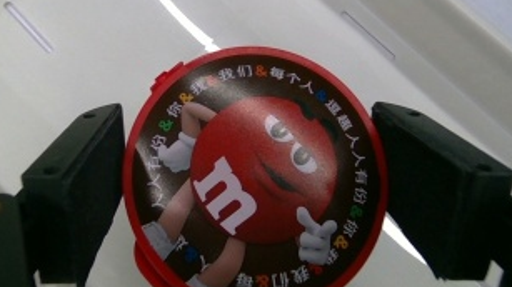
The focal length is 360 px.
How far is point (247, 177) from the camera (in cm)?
7.5
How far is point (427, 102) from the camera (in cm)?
17.5
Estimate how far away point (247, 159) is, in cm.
7.5
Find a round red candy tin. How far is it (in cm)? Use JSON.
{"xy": [254, 171], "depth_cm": 7.4}
